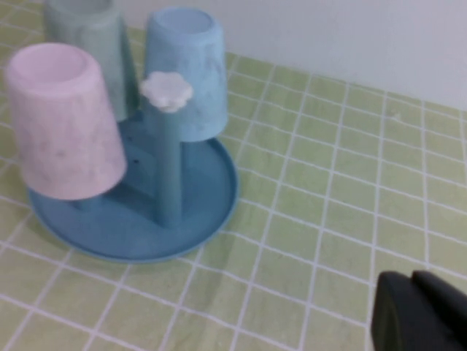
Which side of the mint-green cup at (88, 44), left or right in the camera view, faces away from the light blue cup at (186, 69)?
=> left
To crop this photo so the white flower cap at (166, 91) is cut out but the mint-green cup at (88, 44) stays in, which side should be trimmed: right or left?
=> right
